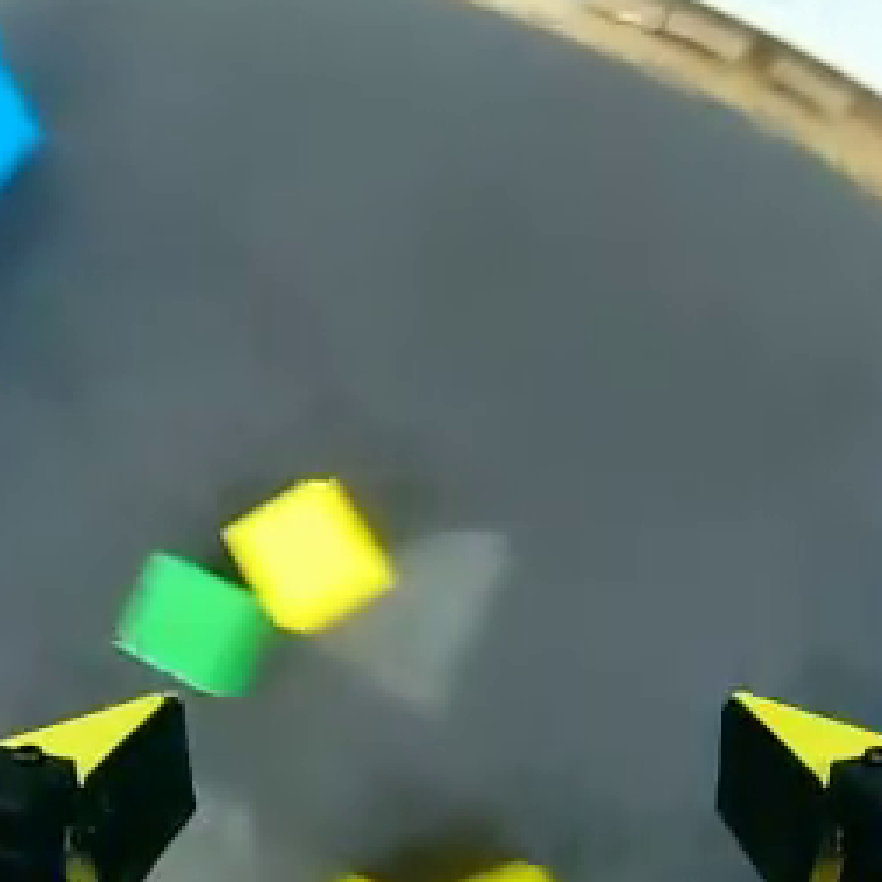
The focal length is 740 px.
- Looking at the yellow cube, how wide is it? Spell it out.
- Thirty-five millimetres
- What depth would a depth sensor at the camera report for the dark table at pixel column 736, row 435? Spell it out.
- Two hundred thirty-one millimetres
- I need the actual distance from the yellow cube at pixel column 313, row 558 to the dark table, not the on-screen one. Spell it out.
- One hundred thirty-eight millimetres
